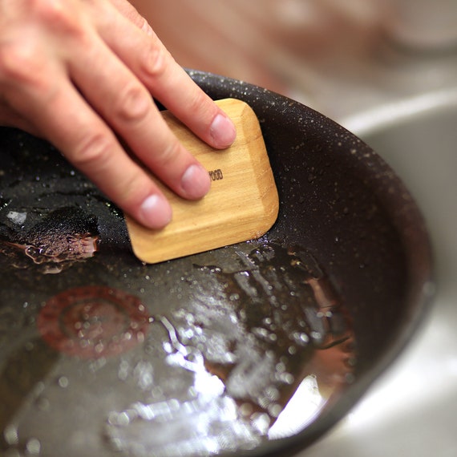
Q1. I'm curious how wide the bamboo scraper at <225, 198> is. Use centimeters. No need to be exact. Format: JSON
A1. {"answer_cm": 7}

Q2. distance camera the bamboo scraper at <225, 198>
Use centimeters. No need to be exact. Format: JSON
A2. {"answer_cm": 37}

